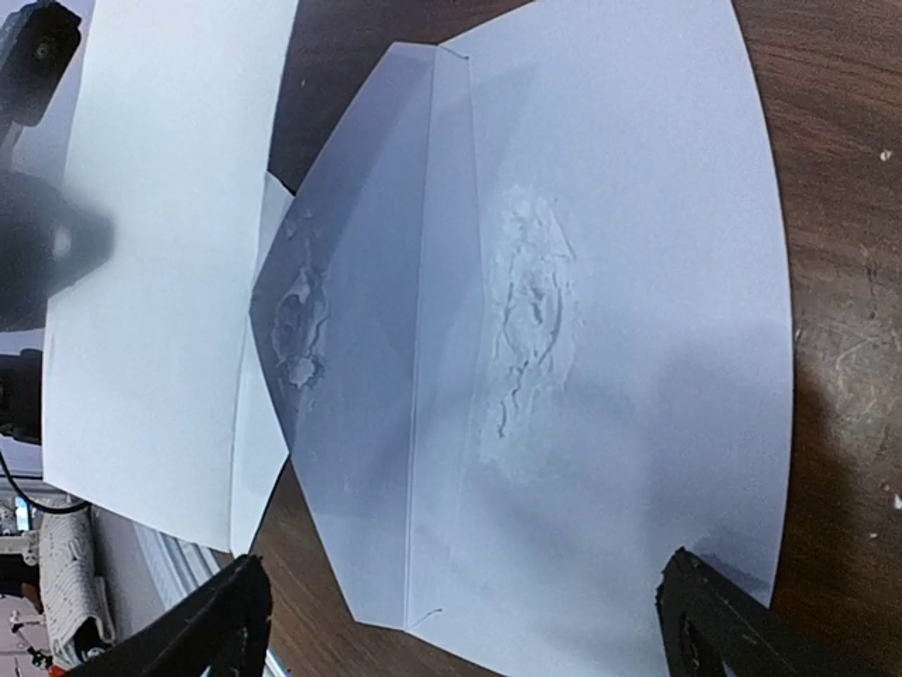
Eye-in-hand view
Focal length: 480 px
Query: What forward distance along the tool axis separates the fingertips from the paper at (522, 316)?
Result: Approximately 0.06 metres.
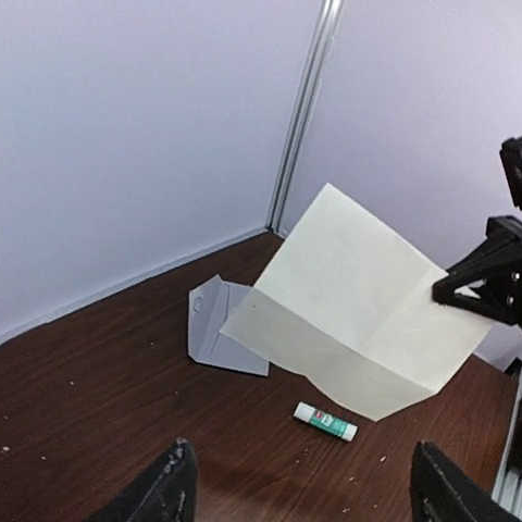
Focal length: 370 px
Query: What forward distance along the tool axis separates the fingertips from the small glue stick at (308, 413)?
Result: Approximately 0.30 metres.
